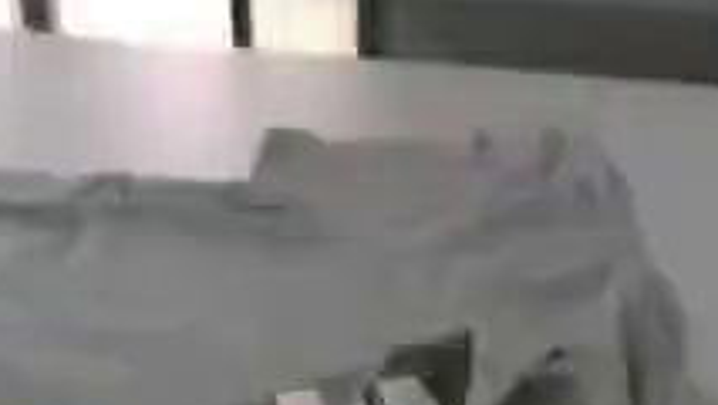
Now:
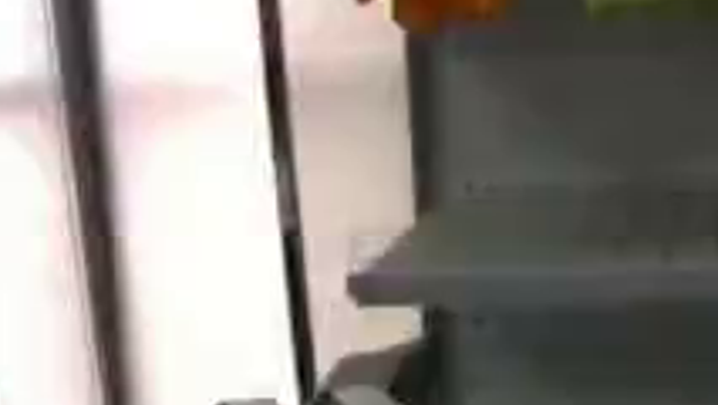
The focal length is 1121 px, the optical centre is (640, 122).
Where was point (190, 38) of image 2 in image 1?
out of view
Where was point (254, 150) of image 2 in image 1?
out of view
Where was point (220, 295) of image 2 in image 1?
out of view
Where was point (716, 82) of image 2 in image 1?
out of view
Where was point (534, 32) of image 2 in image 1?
out of view
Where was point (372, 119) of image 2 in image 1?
out of view
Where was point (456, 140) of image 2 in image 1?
out of view
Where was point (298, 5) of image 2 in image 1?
out of view
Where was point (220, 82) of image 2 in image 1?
out of view
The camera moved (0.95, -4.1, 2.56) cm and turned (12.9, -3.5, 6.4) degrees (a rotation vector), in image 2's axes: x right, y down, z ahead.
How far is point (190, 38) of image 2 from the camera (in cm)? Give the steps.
Match in image 1: out of view, so can't triangulate
Depth by eye ~ 189.8 cm
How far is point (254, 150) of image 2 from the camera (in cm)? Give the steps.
Match in image 1: out of view, so can't triangulate
Depth by eye ~ 190.5 cm
